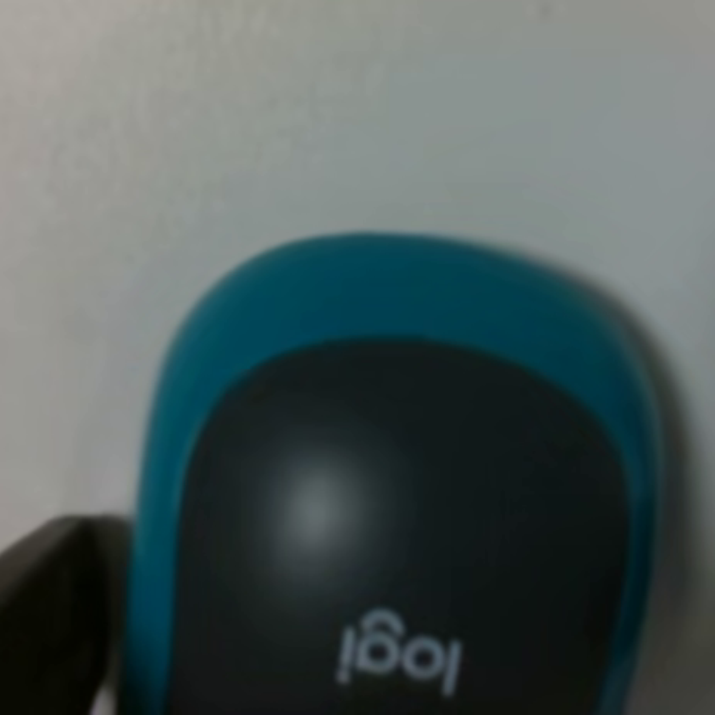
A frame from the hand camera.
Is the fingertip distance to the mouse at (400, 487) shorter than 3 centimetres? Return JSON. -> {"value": false}
